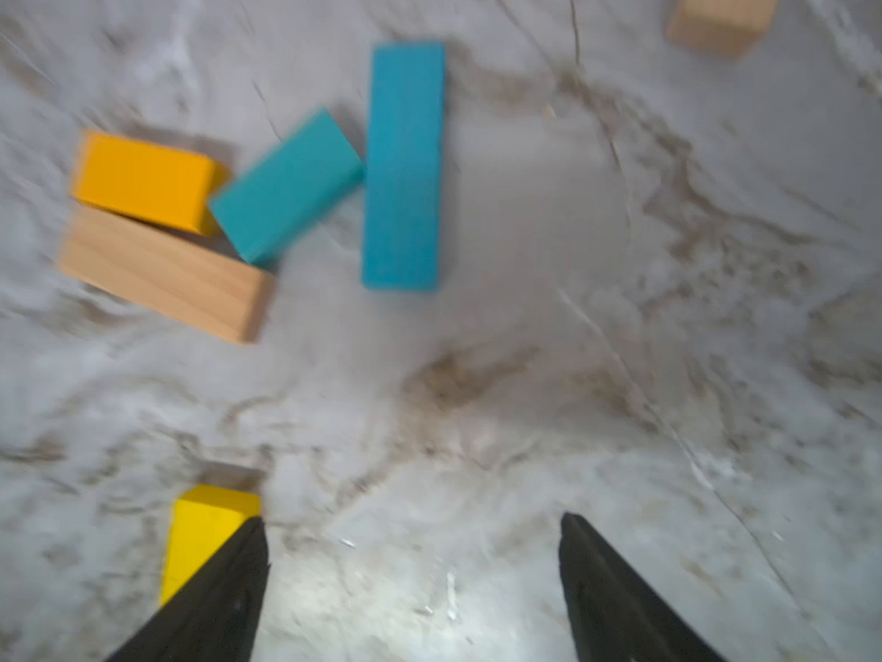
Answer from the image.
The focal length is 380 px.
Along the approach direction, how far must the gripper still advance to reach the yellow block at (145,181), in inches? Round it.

4 inches.

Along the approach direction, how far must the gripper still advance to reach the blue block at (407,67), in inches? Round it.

4 inches.

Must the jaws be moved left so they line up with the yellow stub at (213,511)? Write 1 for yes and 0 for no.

1

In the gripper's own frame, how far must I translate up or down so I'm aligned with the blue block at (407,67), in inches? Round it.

4 inches up.

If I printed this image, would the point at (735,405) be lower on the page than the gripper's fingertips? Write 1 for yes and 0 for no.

0.

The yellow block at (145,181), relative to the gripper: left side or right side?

Left.

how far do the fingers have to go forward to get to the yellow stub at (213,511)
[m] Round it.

0.04 meters.

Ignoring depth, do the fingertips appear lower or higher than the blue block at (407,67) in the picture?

Lower.

